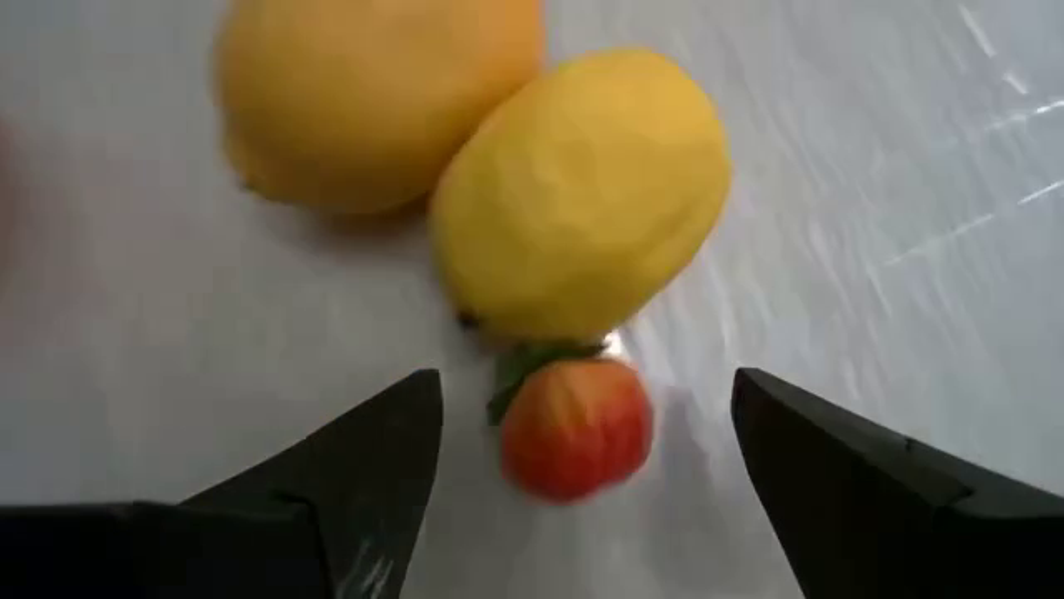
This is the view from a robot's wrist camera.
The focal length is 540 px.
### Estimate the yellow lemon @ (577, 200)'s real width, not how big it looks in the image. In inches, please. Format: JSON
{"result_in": 2.4}

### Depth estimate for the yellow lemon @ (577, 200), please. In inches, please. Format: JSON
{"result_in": 3.6}

